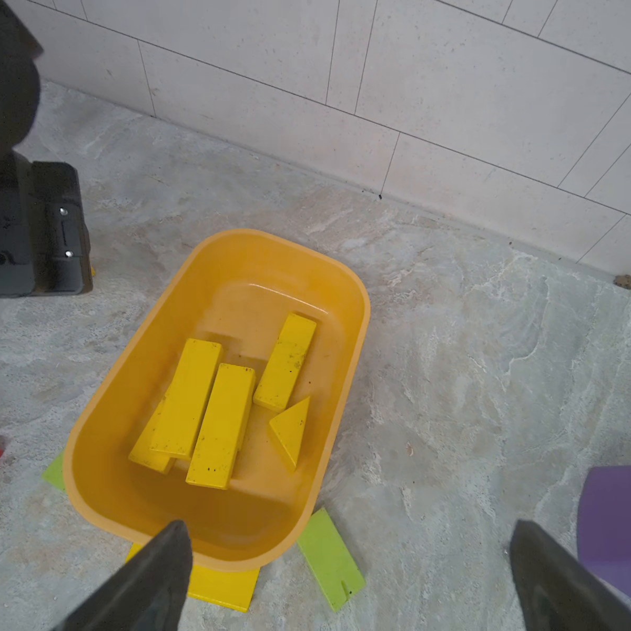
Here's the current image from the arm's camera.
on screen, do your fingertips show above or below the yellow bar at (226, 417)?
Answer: below
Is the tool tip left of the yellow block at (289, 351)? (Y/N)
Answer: N
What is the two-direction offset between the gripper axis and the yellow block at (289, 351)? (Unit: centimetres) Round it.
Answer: 6 cm to the left, then 8 cm down
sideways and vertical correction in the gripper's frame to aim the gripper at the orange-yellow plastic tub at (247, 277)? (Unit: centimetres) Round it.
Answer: 11 cm to the left, then 3 cm down
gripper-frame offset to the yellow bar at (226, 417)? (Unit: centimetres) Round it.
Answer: 10 cm to the left, then 10 cm down, then 16 cm forward
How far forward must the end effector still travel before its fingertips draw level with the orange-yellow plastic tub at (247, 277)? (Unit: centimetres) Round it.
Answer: 29 cm
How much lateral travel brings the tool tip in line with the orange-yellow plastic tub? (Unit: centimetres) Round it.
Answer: 11 cm to the left
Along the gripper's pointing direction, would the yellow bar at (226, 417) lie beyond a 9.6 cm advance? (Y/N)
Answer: Y
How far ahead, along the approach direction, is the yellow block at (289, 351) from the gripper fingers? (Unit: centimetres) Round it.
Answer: 23 cm
